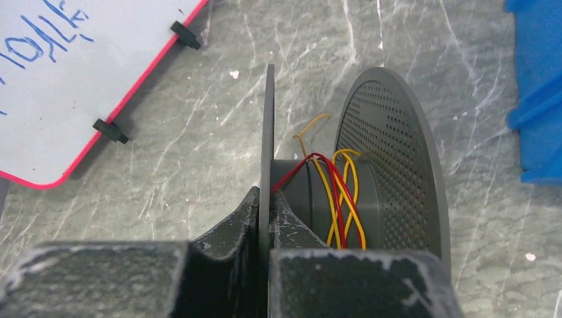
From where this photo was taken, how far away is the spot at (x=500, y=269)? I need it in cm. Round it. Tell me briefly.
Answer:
Its depth is about 26 centimetres.
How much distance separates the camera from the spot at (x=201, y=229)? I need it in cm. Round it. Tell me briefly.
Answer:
Its depth is about 32 centimetres.
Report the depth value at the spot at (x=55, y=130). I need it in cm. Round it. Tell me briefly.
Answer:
Looks like 33 centimetres.
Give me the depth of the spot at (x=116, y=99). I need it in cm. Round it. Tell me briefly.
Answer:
Its depth is about 35 centimetres.
